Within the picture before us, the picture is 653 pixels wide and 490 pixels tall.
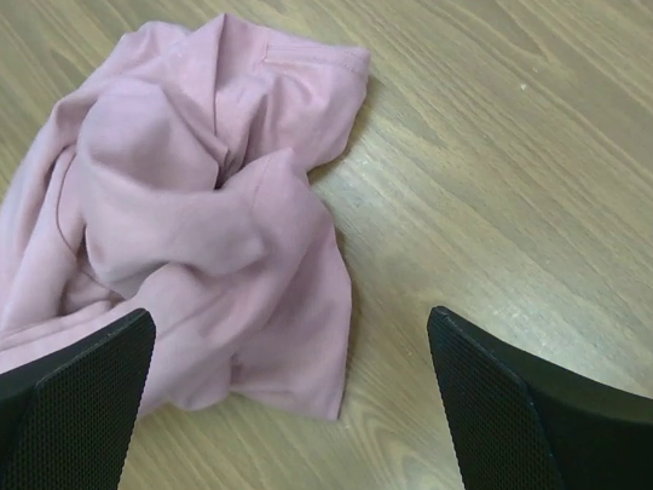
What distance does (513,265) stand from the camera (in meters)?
0.257

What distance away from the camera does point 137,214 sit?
0.186 metres

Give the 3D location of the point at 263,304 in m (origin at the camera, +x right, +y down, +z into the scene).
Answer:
(-0.029, 0.027, 0.216)

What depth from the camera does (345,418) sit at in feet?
0.873

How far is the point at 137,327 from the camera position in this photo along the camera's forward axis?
0.438ft

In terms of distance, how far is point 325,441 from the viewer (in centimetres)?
26.6

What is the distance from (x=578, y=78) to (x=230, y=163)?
0.635ft

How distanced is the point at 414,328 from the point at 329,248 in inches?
2.55

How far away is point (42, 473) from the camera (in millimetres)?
85

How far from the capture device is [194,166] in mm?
229

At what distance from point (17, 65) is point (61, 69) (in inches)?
1.57

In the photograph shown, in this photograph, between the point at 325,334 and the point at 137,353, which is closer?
the point at 137,353

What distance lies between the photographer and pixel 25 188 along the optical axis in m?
0.249

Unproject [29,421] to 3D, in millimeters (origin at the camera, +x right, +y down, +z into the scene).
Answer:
(-53, 32, 81)

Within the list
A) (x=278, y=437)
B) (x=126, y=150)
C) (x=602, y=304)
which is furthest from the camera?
(x=278, y=437)

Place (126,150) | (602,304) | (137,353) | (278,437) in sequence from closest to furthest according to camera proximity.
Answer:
(137,353), (126,150), (602,304), (278,437)

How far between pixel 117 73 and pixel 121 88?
2.52 inches

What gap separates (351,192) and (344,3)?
0.120m

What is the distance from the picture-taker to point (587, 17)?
265 mm

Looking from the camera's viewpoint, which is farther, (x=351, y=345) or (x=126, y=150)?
(x=351, y=345)

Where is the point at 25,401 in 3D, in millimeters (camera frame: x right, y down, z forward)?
(-53, 28, 80)

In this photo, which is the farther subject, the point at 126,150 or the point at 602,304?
the point at 602,304

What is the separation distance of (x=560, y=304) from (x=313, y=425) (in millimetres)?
149
